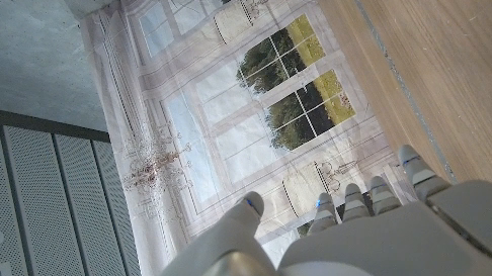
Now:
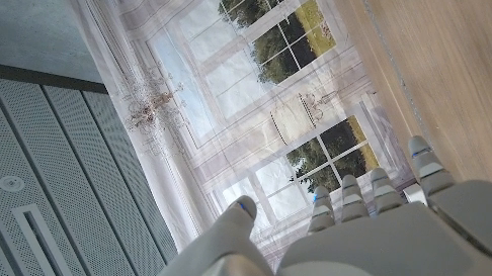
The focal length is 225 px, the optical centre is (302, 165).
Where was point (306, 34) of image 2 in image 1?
[324, 103]
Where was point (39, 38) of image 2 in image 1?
[61, 92]
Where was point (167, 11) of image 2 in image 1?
[185, 75]
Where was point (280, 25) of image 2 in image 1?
[298, 93]
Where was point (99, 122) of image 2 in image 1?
[103, 174]
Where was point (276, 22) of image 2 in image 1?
[294, 90]
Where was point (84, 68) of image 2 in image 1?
[99, 119]
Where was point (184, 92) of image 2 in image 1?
[191, 152]
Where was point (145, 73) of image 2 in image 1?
[154, 131]
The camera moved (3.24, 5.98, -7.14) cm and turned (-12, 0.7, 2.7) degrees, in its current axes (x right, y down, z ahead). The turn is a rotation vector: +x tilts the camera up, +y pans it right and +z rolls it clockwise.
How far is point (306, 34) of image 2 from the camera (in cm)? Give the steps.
Match in image 1: (324, 103)
Lens distortion: small, but non-square pixels can throw off triangulation
Estimated depth ≈ 67.5 cm
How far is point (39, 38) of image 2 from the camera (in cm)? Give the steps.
Match in image 1: (61, 92)
Lens distortion: small, but non-square pixels can throw off triangulation
Estimated depth ≈ 114.9 cm
